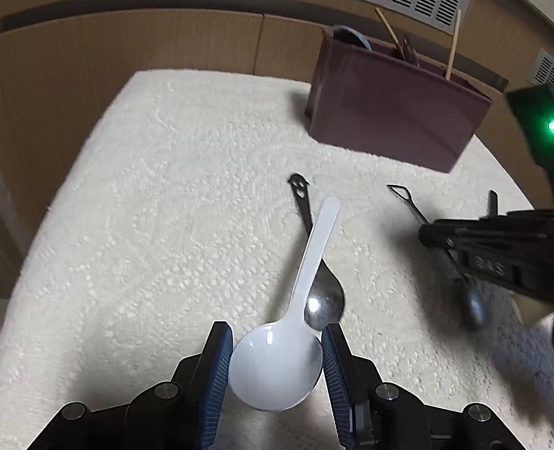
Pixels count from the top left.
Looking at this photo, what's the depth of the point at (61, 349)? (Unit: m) ~0.124 m
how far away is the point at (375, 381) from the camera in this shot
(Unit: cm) ~7.9 cm
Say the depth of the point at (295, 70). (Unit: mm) ~420 mm
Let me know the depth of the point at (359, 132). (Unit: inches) ~11.6 in
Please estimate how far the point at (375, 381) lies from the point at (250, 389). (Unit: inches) ~2.0 in
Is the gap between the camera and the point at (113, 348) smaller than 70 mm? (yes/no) no
